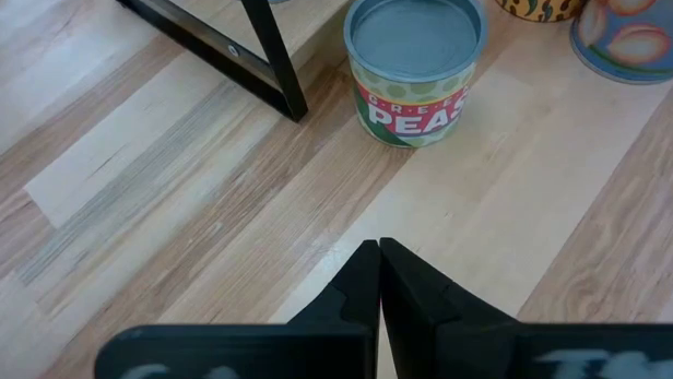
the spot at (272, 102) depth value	220 mm
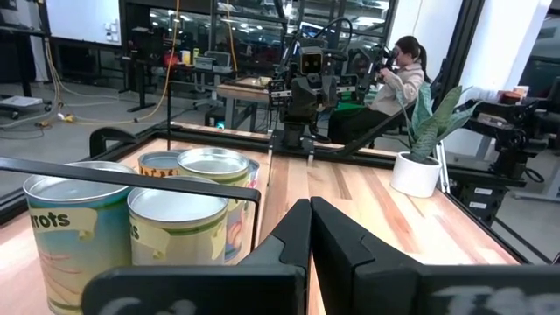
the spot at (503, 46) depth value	3269 mm
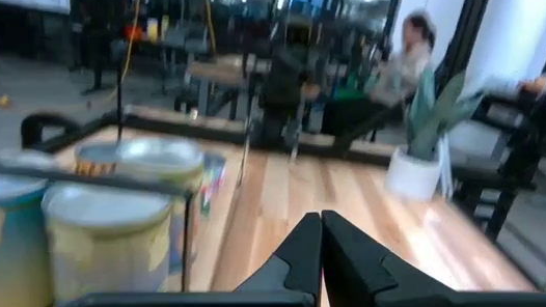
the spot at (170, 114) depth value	869 mm
